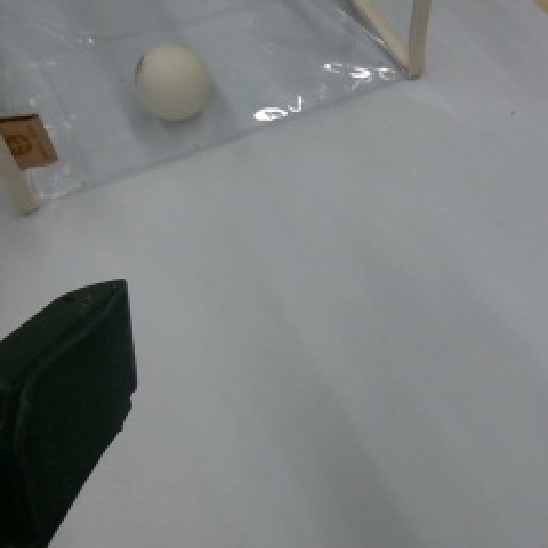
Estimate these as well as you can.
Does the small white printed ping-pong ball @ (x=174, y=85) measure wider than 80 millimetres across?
No
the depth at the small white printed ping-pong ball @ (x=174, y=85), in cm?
Approx. 26.3 centimetres
